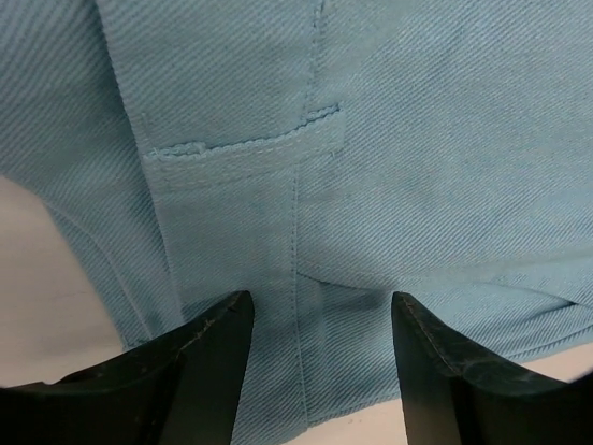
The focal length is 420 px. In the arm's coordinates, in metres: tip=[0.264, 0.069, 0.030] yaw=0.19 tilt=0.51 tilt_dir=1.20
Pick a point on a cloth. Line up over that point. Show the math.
Cloth: at (323, 153)
Going straight down, the gripper lands at: (316, 293)
Gap right in the image ≈ 0.001 m
Gap up in the image ≈ 0.053 m
Image right, in the arm's axes = (cos(yaw), sin(yaw)) = (cos(0.19), sin(0.19)) = (0.982, 0.189)
Image up, in the arm's axes = (-sin(yaw), cos(yaw)) = (-0.189, 0.982)
Move = gap right × image right + gap up × image up = 0.001 × (0.982, 0.189) + 0.053 × (-0.189, 0.982) = (-0.009, 0.052) m
Target = tip + move = (0.264, 0.069) + (-0.009, 0.052) = (0.255, 0.121) m
Distance to move = √((-0.009)² + 0.052²) = 0.053 m
Lined up before moving (within 0.02 m)? 0.053 ≥ 0.02, so no
